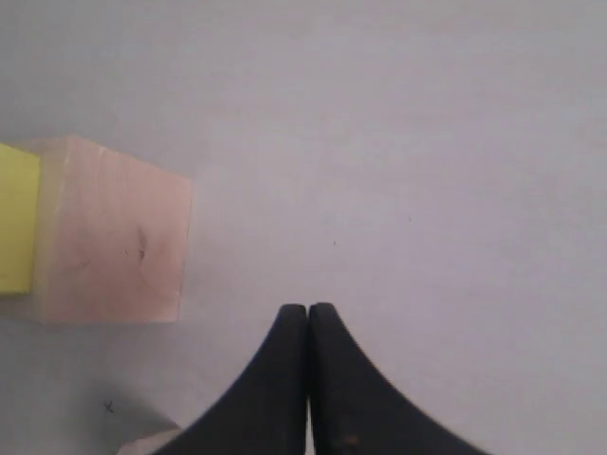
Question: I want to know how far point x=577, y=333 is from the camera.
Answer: 16.9 cm

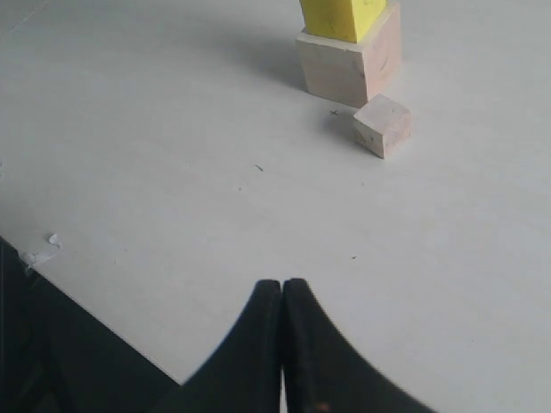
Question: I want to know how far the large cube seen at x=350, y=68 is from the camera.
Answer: 44.5 cm

